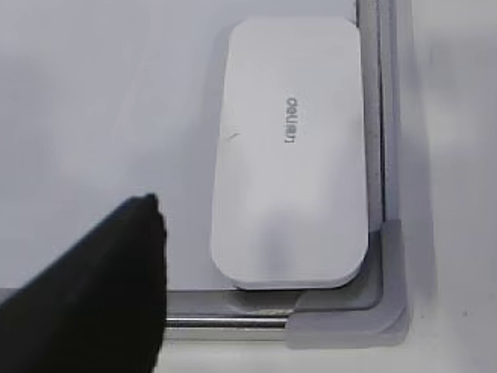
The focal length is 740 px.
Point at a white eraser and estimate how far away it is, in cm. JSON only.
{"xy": [291, 149], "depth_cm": 30.6}
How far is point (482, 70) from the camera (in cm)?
36.7
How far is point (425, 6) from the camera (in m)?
0.391
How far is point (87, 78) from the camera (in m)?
0.357
